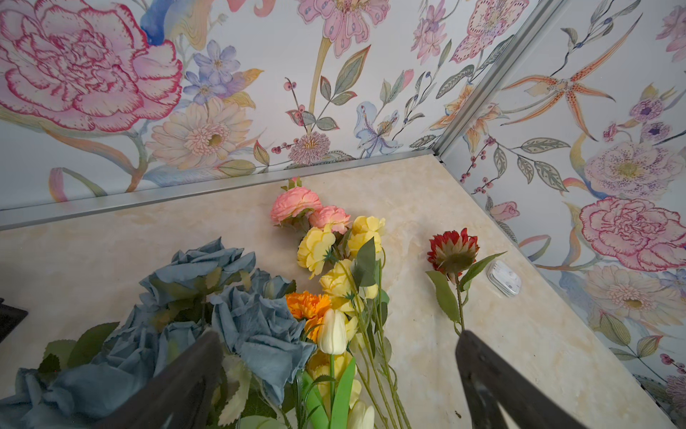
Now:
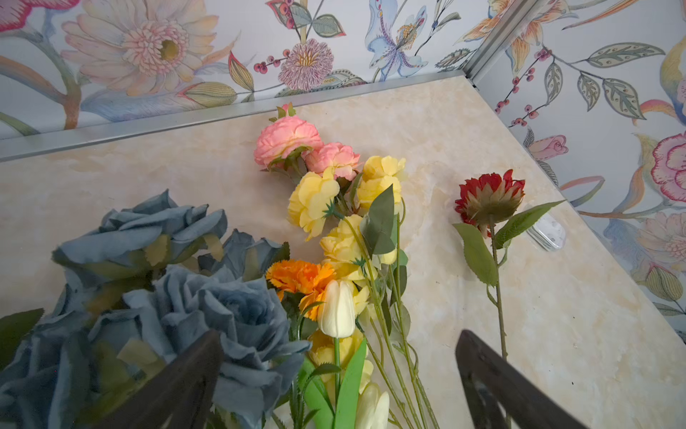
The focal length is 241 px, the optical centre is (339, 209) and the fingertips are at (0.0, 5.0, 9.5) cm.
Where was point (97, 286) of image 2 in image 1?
[163, 305]
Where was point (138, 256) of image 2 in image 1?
[199, 281]
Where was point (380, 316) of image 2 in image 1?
[367, 342]
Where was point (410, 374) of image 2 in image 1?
[391, 391]
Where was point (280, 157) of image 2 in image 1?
[290, 216]
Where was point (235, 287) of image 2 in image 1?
[268, 302]
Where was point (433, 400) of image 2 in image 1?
[412, 421]
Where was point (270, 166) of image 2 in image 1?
[282, 222]
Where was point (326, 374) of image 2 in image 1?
[323, 382]
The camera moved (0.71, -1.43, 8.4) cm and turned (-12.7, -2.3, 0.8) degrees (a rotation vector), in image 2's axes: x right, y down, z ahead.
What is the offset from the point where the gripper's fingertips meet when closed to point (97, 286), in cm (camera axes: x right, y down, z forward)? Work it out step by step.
Same point in image 1: (163, 305)
Lens distortion: small
Without the rotation = (163, 305) rotated by (12.7, 2.3, -0.8) degrees = (188, 248)
Parallax in x = 188 − 97 = 91 px
Pixels from centre = 188 − 339 = -151 px
Depth = (focal length × move right − pixels from centre × move ahead) / parallax = (241 × 0.71 − (-151) × 8.4) / 91 = (171.11 − (-1268.4)) / 91 = 1439.51 / 91 = 15.8 cm
Right of the camera ≈ -16.0 cm
Down from the camera ≈ 4.8 cm
From the fingertips = (right, down, depth) − fingertips = (-16.0, 4.8, 15.8) − (0.0, 5.0, 9.5) = (-16.0, -0.2, 6.3) cm
Between the fingers? no
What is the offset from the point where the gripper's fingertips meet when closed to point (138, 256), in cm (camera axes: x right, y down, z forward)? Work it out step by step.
Same point in image 1: (199, 281)
Lens distortion: small
Without the rotation = (199, 281) rotated by (12.7, 2.3, -0.8) degrees = (217, 226)
Parallax in x = 217 − 138 = 79 px
Pixels from centre = 217 − 339 = -122 px
Depth = (focal length × move right − pixels from centre × move ahead) / parallax = (241 × 0.71 − (-122) × 8.4) / 79 = (171.11 − (-1024.8)) / 79 = 1195.91 / 79 = 15.1 cm
Right of the camera = (x − centre x) × depth / focal length = (138 − 339) × 15.1 / 241 = -12.6 cm
Down from the camera = (y − centre y) × depth / focal length = (256 − 209) × 15.1 / 241 = 2.9 cm
From the fingertips = (right, down, depth) − fingertips = (-12.6, 2.9, 15.1) − (0.0, 5.0, 9.5) = (-12.6, -2.1, 5.6) cm
Between the fingers? no
